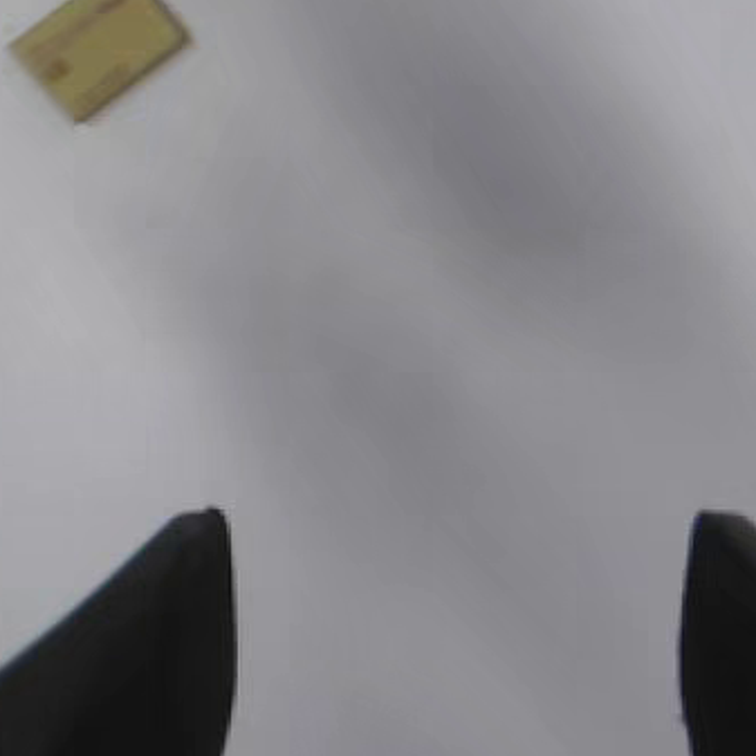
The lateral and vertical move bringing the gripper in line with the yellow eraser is 79 millimeters to the left and 40 millimeters up.
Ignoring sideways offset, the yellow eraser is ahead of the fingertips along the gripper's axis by 149 millimeters.
